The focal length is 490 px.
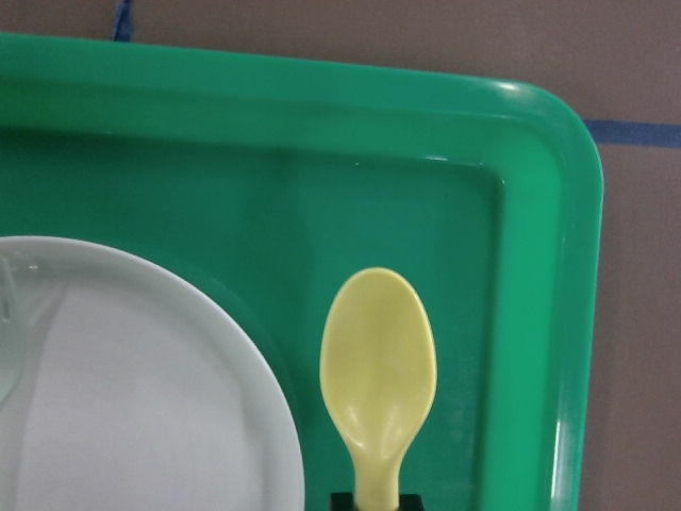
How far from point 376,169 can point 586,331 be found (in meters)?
0.099

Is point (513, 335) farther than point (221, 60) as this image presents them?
Yes

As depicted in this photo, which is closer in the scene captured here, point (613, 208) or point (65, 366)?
point (65, 366)

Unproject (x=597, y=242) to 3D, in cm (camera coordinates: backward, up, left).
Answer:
(-17.6, 0.6, -9.2)

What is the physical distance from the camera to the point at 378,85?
0.163 m

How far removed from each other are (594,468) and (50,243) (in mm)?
236

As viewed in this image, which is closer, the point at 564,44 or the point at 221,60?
the point at 221,60

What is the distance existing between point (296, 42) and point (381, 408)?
0.145 metres

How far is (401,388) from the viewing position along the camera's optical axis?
14.7 centimetres

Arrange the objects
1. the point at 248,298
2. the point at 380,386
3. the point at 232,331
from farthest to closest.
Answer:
the point at 248,298
the point at 232,331
the point at 380,386

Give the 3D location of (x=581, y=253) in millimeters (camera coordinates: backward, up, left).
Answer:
(-176, 1, -86)

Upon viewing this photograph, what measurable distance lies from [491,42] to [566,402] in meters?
0.146

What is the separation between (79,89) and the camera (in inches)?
6.44

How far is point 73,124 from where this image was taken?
183mm

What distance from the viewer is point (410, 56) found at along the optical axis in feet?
0.667

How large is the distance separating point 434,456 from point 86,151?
183 millimetres

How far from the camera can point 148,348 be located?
0.186m

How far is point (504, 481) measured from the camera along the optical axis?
19.8 cm

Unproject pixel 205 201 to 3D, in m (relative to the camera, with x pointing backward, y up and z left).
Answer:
(-0.193, 0.022, 0.053)

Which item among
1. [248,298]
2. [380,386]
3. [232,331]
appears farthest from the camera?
[248,298]

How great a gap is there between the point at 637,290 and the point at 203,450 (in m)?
0.193

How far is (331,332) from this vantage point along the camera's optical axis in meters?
0.151

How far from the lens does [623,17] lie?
21.2 cm
